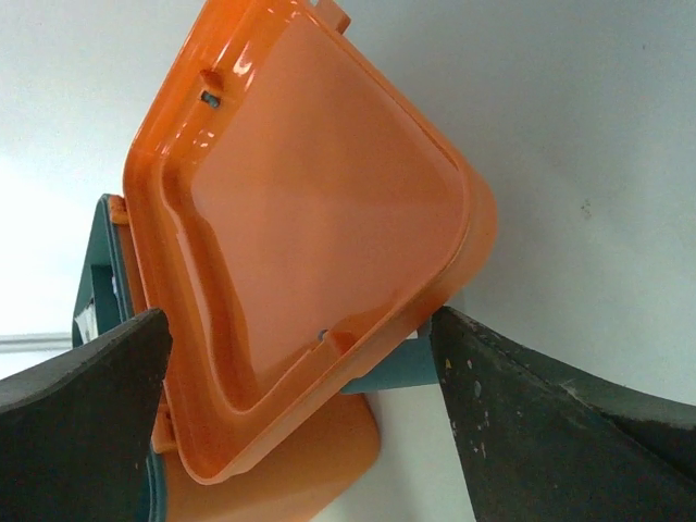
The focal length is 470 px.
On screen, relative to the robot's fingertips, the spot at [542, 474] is lower.
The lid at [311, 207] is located 64 mm from the end effector's fingertips.
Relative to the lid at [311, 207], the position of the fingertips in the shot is lower.
